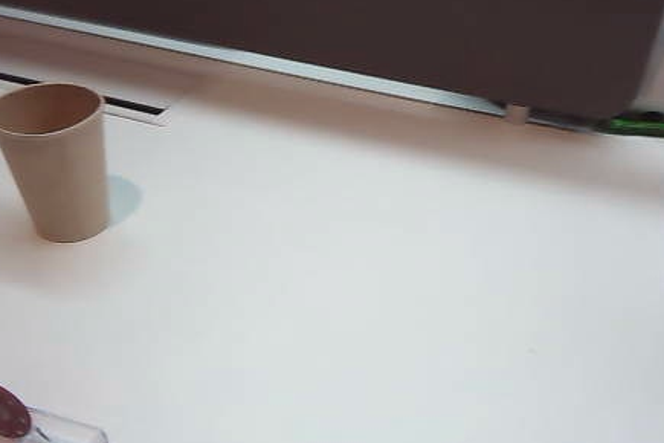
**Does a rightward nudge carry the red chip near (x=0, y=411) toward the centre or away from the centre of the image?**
toward the centre

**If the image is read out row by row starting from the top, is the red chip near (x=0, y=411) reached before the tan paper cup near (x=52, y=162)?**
no

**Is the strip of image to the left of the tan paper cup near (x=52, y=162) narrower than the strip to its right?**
yes

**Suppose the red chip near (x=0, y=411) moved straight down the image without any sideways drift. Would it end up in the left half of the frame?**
yes

